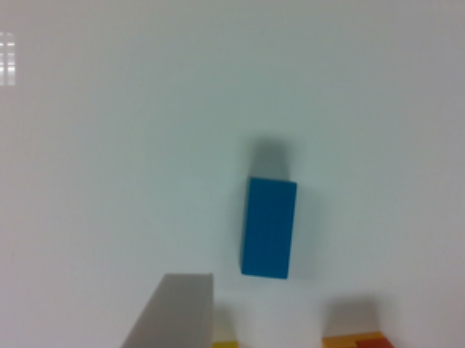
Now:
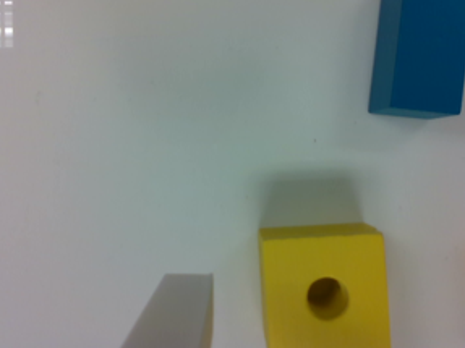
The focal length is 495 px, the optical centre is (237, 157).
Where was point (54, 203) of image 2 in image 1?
[24, 329]
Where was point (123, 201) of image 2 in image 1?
[71, 328]
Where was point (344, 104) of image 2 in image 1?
[222, 259]
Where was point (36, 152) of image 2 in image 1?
[12, 295]
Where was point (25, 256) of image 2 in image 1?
out of view
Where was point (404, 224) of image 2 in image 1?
[265, 341]
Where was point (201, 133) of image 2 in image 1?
[124, 280]
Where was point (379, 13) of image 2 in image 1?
[245, 198]
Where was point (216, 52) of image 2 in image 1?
[134, 225]
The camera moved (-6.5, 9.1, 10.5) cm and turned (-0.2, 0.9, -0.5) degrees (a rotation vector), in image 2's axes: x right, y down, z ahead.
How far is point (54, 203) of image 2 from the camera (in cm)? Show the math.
Same point in image 1: (24, 329)
Lens distortion: small
Without the rotation = (24, 329) rotated by (0.2, -0.9, 0.5) degrees = (13, 326)
Parallax in y = 326 - 203 = 123 px
Pixels from centre = 326 - 157 = 169 px
Depth = (focal length · move down - pixels from centre · move ahead) / parallax = (495 · 9.1 - 169 · 10.5) / 123 = (4504.5 - 1774.5) / 123 = 2730 / 123 = 22.2 cm
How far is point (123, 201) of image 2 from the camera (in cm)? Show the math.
Same point in image 1: (71, 328)
Lens distortion: small
Without the rotation = (71, 328) rotated by (0.2, -0.9, 0.5) degrees = (61, 325)
Parallax in y = 325 - 201 = 124 px
Pixels from centre = 325 - 157 = 168 px
Depth = (focal length · move down - pixels from centre · move ahead) / parallax = (495 · 9.1 - 168 · 10.5) / 124 = (4504.5 - 1764) / 124 = 2740.5 / 124 = 22.1 cm
